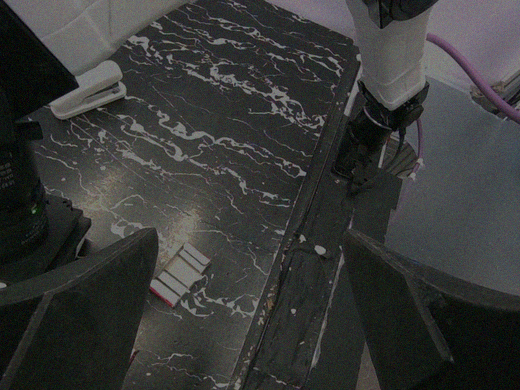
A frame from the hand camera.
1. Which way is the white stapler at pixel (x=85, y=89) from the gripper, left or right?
left
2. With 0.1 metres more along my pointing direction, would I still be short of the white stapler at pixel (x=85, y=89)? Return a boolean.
true
